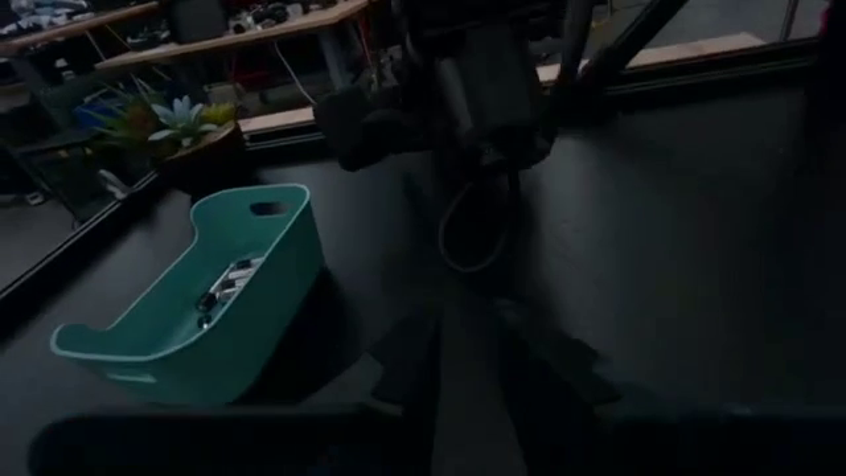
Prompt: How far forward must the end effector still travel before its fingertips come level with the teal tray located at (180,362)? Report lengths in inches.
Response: 2.8 inches

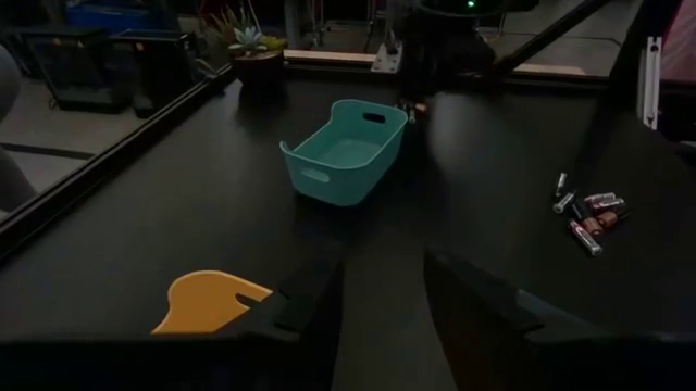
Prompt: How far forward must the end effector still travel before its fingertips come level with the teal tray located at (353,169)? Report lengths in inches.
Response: 9.2 inches

